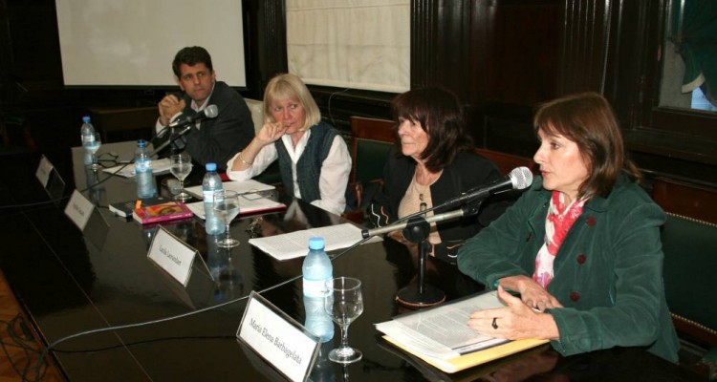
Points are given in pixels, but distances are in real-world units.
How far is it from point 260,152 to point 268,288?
1381 mm

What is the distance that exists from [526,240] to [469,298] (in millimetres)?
385

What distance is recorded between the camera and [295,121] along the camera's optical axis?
2795mm

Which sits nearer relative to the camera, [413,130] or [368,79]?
[413,130]

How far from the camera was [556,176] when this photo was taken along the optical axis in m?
1.57

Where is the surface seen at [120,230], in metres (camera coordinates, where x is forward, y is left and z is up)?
(2.17, 0.79, -0.13)

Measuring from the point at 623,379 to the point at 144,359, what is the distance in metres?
0.90

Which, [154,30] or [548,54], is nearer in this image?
[548,54]

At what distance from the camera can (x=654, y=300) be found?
1350 millimetres

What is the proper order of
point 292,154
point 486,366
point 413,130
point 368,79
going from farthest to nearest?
1. point 368,79
2. point 292,154
3. point 413,130
4. point 486,366

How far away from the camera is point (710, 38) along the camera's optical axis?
2.29 m

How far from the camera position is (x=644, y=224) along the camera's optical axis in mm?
1462

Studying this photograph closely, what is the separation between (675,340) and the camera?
1.53 meters

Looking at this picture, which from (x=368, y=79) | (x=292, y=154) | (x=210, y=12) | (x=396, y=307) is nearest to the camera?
(x=396, y=307)

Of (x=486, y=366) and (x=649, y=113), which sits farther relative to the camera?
(x=649, y=113)

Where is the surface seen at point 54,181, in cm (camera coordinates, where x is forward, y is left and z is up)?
(283, 131, 4)

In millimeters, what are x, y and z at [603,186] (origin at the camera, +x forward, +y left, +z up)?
(1545, -579, 10)

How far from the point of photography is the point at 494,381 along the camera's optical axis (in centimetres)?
115

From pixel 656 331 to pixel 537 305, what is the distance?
25cm

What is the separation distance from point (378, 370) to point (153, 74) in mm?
4613

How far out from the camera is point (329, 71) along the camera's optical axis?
14.2 ft

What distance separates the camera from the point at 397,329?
1.33 m

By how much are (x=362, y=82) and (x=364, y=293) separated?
265cm
